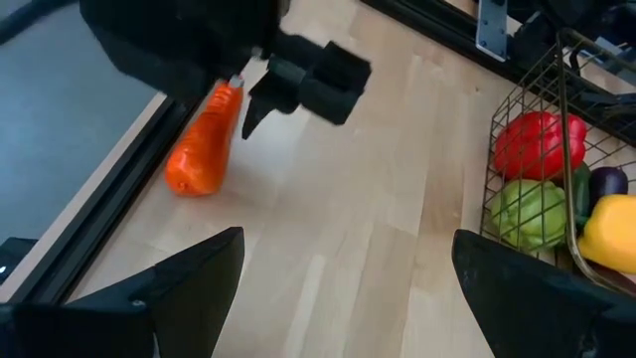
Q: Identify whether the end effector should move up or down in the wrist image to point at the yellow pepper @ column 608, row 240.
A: Down.
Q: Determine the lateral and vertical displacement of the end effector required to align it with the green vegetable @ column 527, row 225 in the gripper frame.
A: 18.3 cm to the right; 8.5 cm down.
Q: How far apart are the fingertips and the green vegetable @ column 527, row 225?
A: 26.5 cm.
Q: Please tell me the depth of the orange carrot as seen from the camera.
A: 23.8 cm.
